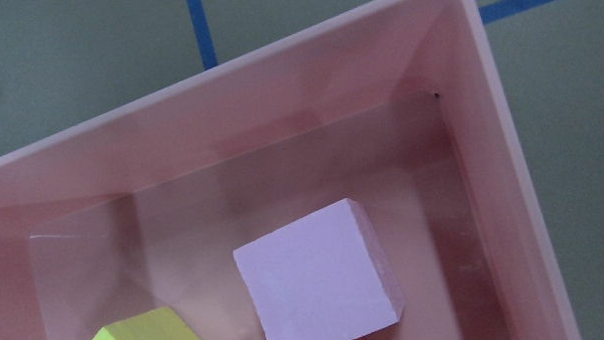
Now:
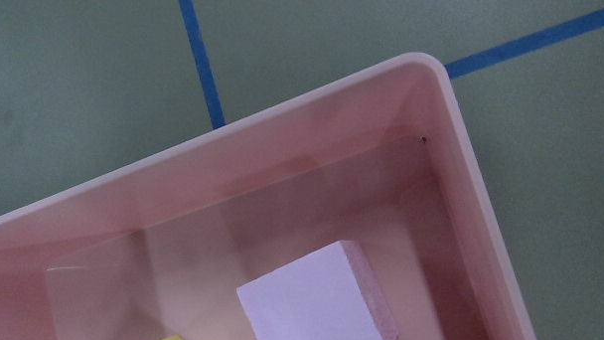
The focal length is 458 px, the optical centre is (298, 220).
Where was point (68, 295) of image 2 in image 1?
[51, 264]
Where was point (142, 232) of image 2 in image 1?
[131, 196]
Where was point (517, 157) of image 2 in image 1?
[536, 115]
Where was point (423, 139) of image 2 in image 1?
[436, 95]
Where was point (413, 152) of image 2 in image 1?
[425, 110]
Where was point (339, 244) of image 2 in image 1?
[345, 201]
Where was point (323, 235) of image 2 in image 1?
[326, 199]
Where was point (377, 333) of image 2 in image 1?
[387, 299]
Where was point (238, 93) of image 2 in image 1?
[236, 47]
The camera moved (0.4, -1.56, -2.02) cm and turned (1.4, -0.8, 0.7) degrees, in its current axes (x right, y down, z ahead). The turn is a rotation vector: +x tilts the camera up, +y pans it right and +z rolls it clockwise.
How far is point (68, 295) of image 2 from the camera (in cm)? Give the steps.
Same point in image 1: (51, 264)
Lens distortion: small
Corrected for the turn = (51, 264) rotated by (-1.4, 0.8, -0.7) degrees = (59, 278)
Shift in y = 278 - 295 = -17 px
Pixels from centre = 278 - 220 = 58 px
Depth = (focal length × move down - pixels from centre × move ahead) / shift = (458 × (-1.56) - 58 × (-2.02)) / (-17) = (-714.48 - (-117.16)) / (-17) = -597.32 / (-17) = 35.1 cm
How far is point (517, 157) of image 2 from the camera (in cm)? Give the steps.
Same point in image 1: (536, 115)
Lens distortion: small
Corrected for the turn = (536, 115) rotated by (-1.4, 0.8, -0.7) degrees = (542, 123)
Shift in y = 123 - 157 = -34 px
Pixels from centre = 123 - 220 = -97 px
Depth = (focal length × move down - pixels from centre × move ahead) / shift = (458 × (-1.56) - (-97) × (-2.02)) / (-34) = (-714.48 - 195.94) / (-34) = -910.42 / (-34) = 26.8 cm
